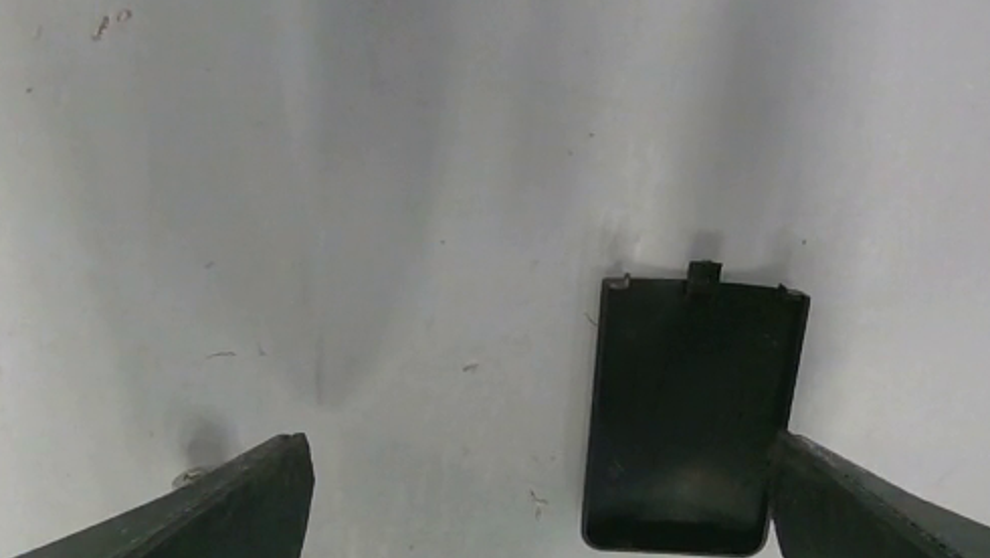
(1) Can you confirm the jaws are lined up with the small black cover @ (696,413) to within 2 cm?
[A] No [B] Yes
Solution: A
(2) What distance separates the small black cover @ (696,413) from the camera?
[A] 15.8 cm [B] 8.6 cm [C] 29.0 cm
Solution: A
